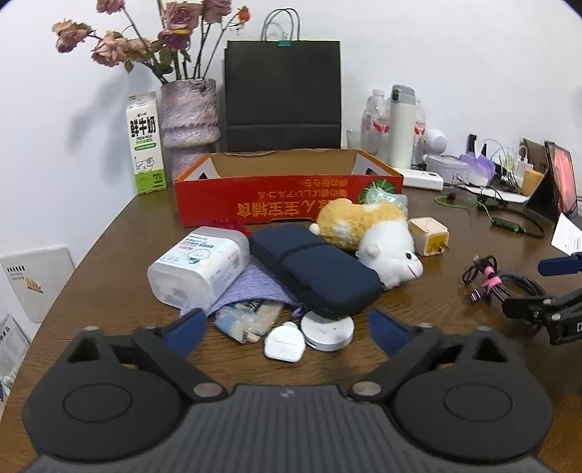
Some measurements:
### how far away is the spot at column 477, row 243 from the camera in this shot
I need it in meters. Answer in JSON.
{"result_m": 0.331}

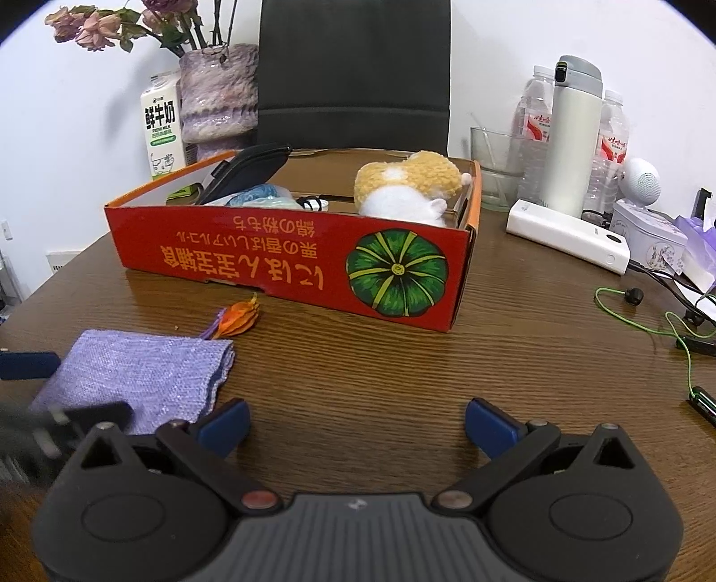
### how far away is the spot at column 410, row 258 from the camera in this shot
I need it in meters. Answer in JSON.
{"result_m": 0.179}

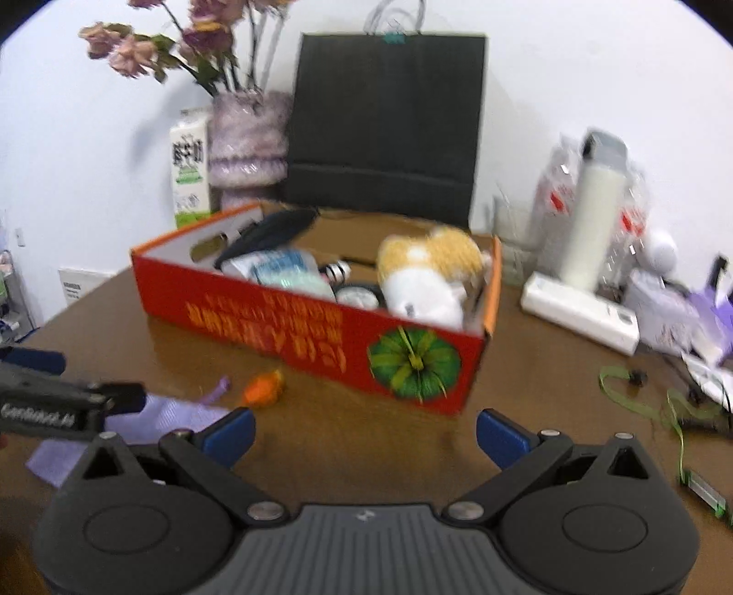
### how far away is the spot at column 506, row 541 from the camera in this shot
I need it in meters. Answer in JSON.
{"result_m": 0.045}

